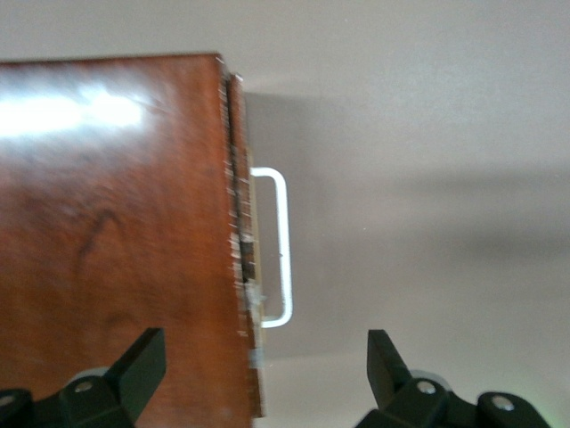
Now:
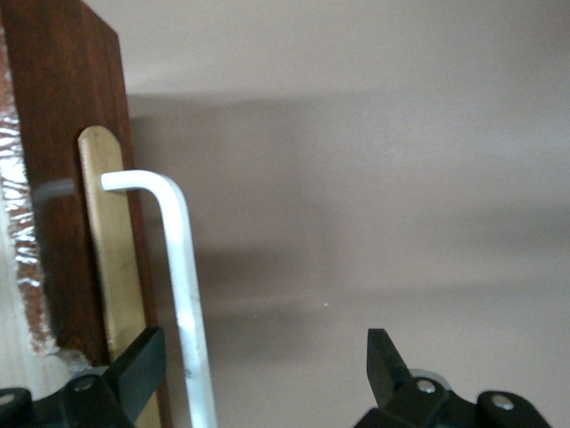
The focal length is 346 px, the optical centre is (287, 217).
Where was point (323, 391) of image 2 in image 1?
[358, 277]
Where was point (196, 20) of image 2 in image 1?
[300, 48]
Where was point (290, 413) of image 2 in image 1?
[338, 289]
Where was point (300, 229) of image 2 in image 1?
[353, 184]
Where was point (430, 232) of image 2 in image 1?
[425, 189]
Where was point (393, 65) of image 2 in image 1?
[416, 90]
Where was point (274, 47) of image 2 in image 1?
[348, 72]
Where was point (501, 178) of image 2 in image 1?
[465, 161]
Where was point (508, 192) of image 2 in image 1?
[468, 169]
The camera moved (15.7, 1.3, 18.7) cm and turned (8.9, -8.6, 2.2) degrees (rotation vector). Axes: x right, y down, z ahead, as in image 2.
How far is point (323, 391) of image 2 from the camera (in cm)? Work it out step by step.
Match in image 1: (358, 277)
Lens distortion: small
Corrected for the turn = (358, 277) rotated by (-8.9, 8.6, -2.2) degrees = (422, 334)
Shift in x = 422 − 323 = 99 px
Pixels from centre = 422 − 287 = 135 px
Depth = (focal length × move right − pixels from centre × move ahead) / shift = (346 × 15.7 − 135 × 18.7) / 99 = (5432.2 − 2524.5) / 99 = 2907.7 / 99 = 29.4 cm
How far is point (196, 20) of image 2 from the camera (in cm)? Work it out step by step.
Match in image 1: (300, 48)
Lens distortion: small
Corrected for the turn = (300, 48) rotated by (-8.9, 8.6, -2.2) degrees = (345, 107)
Shift in x = 345 − 196 = 149 px
Pixels from centre = 345 − 287 = 58 px
Depth = (focal length × move right − pixels from centre × move ahead) / shift = (346 × 15.7 − 58 × 18.7) / 149 = (5432.2 − 1084.6) / 149 = 4347.6 / 149 = 29.2 cm
